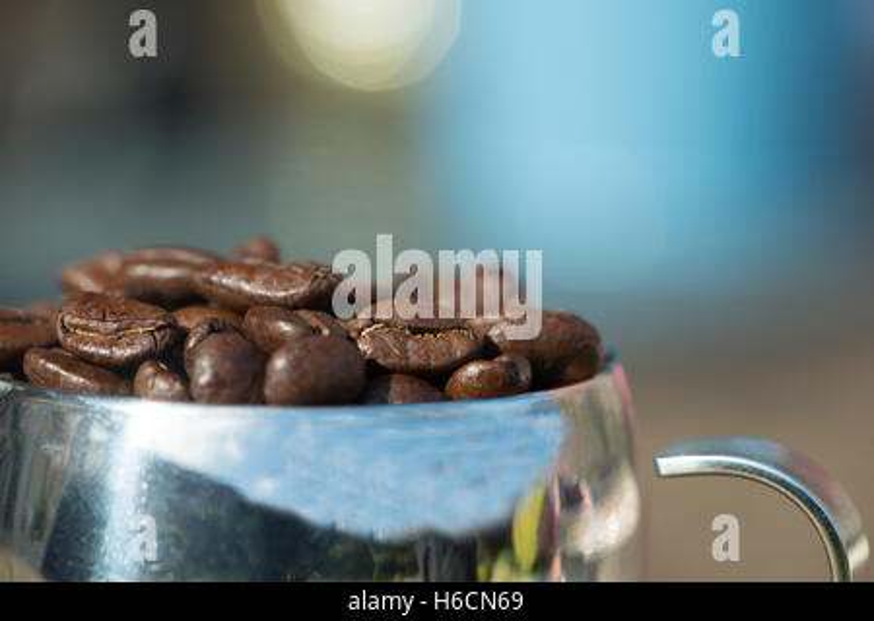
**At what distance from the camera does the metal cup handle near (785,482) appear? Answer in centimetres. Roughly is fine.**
around 10cm

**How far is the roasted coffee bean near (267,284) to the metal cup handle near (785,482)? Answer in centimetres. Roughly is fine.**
around 5cm

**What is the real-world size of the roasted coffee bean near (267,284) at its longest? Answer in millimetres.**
around 12mm

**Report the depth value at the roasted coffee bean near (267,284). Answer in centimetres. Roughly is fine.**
around 11cm

